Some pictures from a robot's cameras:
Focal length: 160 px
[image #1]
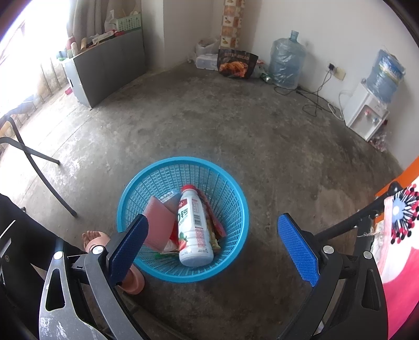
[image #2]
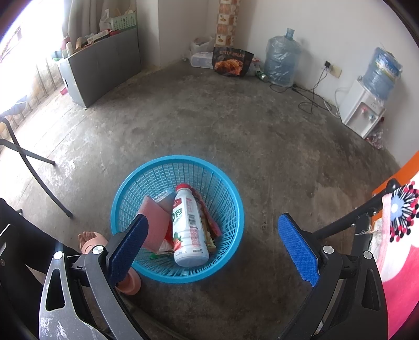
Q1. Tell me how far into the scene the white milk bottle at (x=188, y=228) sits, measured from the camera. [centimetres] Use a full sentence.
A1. By my estimate, the white milk bottle at (x=188, y=228) is 27.2 cm from the camera.

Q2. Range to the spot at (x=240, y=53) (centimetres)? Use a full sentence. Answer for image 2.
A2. The z-distance from the camera to the spot at (x=240, y=53) is 84.4 cm.

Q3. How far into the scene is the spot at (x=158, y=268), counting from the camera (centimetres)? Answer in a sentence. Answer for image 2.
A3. The distance between the camera and the spot at (x=158, y=268) comes out to 23.8 cm.

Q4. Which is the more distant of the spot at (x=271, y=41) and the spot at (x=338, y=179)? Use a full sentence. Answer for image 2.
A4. Checking the spot at (x=271, y=41) against the spot at (x=338, y=179), the farther from the camera turns out to be the spot at (x=271, y=41).

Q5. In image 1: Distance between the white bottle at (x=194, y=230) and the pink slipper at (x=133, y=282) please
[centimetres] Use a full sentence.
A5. A string stretched from the white bottle at (x=194, y=230) to the pink slipper at (x=133, y=282) would measure 27.0 cm.

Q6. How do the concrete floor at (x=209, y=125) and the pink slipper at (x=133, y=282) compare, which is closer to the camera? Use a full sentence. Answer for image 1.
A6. Measured from the camera, the closer of the concrete floor at (x=209, y=125) and the pink slipper at (x=133, y=282) is the pink slipper.

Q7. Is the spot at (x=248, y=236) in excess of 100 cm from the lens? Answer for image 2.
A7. nope

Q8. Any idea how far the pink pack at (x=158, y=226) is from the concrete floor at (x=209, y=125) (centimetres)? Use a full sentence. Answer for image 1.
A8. The vector from the pink pack at (x=158, y=226) to the concrete floor at (x=209, y=125) has a length of 51.1 cm.

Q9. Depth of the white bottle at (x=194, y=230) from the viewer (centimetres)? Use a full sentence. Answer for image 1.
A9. The distance between the lens and the white bottle at (x=194, y=230) is 27.4 cm.

